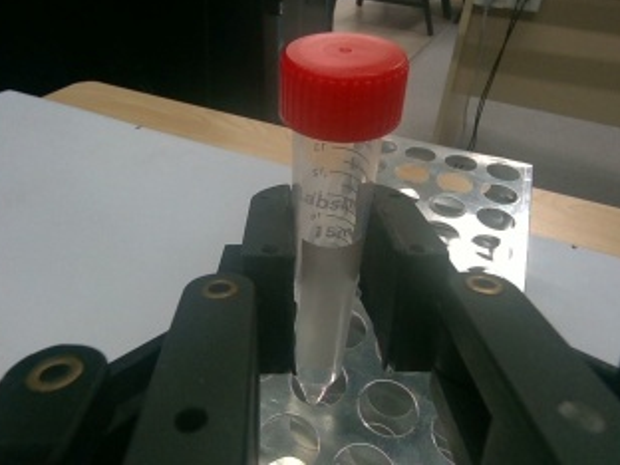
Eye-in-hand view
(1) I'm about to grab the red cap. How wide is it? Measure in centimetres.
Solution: 1.9 cm.
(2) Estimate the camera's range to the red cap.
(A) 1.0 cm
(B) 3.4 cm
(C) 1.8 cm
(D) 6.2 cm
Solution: D
